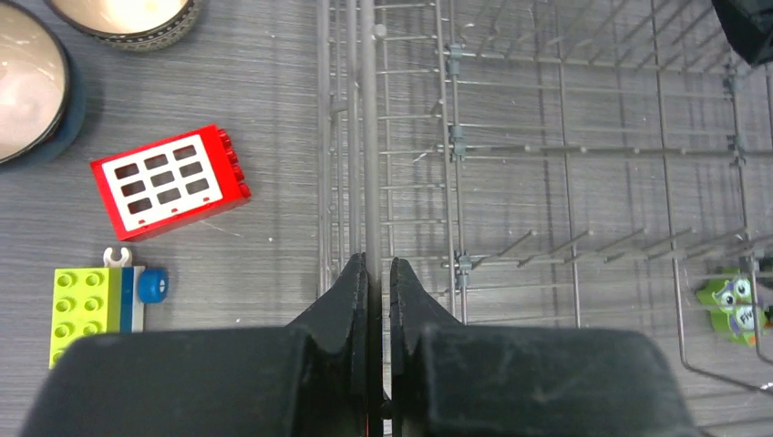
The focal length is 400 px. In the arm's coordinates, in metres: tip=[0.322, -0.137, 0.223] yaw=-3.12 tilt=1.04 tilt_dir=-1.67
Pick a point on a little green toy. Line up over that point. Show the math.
Little green toy: at (726, 293)
Going straight down, the gripper lands at: (335, 277)
Gap right in the picture ≈ 0.400 m
Gap up in the picture ≈ -0.016 m
Picture right, in the arm's axes = (cos(yaw), sin(yaw)) = (cos(-3.12), sin(-3.12)) = (-1.000, -0.022)
Picture up, in the arm's axes = (-sin(yaw), cos(yaw)) = (0.022, -1.000)
Move = gap right · picture right + gap up · picture up = 0.400 · (-1.000, -0.022) + (-0.016) · (0.022, -1.000) = (-0.400, 0.007) m
New position = tip + move = (0.322, -0.137) + (-0.400, 0.007) = (-0.078, -0.130) m
Distance to move = √((-0.400)² + 0.007²) = 0.400 m
Already lined up (within 0.02 m)? 0.400 ≥ 0.02, so no
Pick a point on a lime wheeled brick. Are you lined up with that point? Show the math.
Lime wheeled brick: at (87, 287)
Going straight down, the gripper lands at: (335, 277)
Gap right in the picture ≈ -0.165 m
Gap up in the picture ≈ -0.009 m
Picture right, in the arm's axes = (cos(yaw), sin(yaw)) = (cos(-3.12), sin(-3.12)) = (-1.000, -0.022)
Picture up, in the arm's axes = (-sin(yaw), cos(yaw)) = (0.022, -1.000)
Move = gap right · picture right + gap up · picture up = -0.165 · (-1.000, -0.022) + (-0.009) · (0.022, -1.000) = (0.165, 0.013) m
New position = tip + move = (0.322, -0.137) + (0.165, 0.013) = (0.487, -0.124) m
Distance to move = √(0.165² + 0.013²) = 0.166 m
Lined up (within 0.02 m)? 0.166 ≥ 0.02, so no
